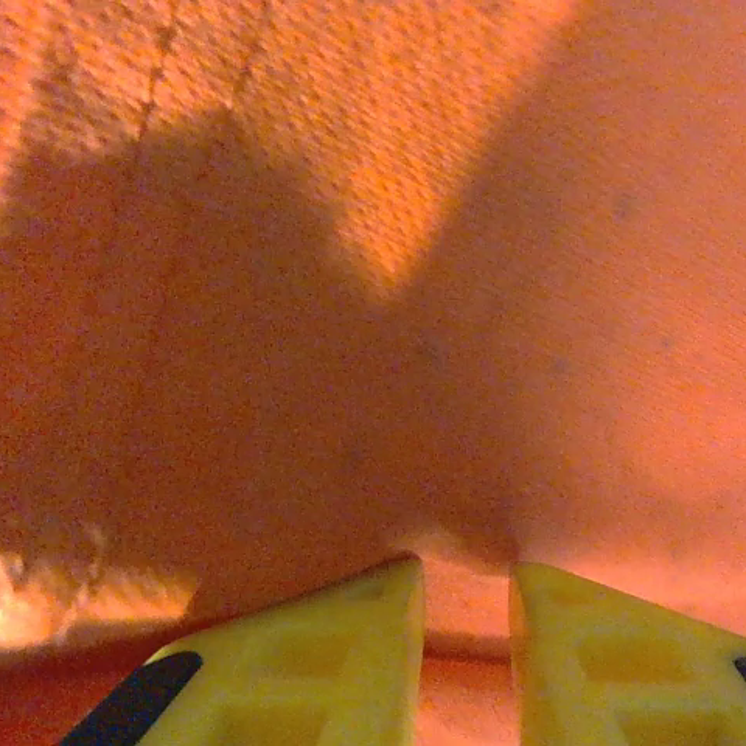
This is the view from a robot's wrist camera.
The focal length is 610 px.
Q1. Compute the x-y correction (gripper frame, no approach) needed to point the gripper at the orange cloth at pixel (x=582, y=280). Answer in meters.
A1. It's 0.015 m right and 0.047 m up in the gripper's frame.

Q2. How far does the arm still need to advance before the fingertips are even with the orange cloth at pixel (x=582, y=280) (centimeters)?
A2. Approx. 1.1 cm.

